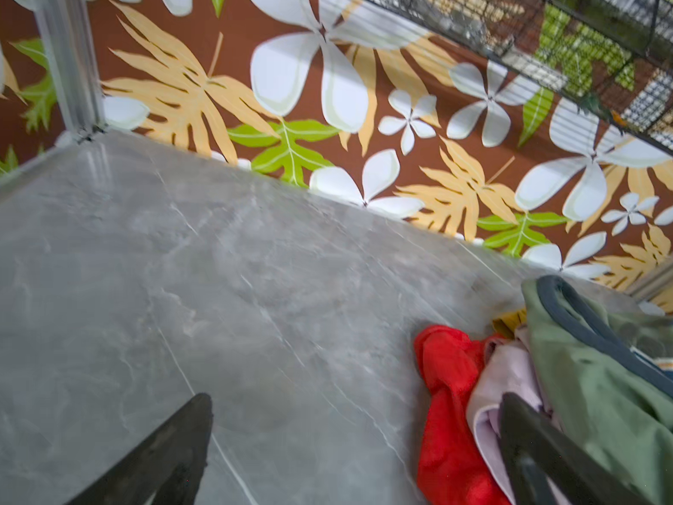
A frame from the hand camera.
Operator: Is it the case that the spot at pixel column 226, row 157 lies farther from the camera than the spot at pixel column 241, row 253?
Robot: yes
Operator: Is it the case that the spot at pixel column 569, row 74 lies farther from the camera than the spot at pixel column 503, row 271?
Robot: no
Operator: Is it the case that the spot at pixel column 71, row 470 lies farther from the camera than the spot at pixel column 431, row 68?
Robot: no
